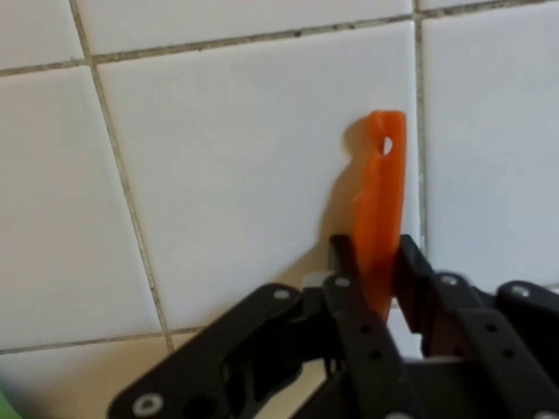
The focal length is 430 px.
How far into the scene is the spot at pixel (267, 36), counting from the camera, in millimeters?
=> 144
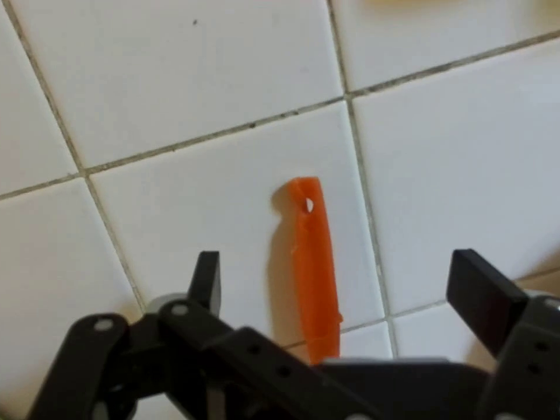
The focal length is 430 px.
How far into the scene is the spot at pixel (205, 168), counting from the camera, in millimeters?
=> 176
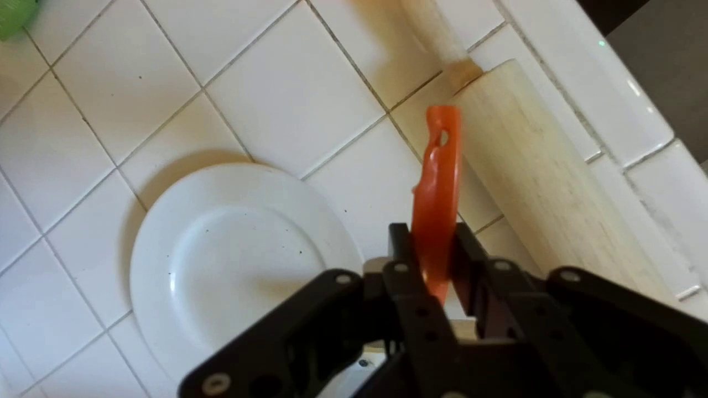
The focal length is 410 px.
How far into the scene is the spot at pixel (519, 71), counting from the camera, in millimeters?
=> 240
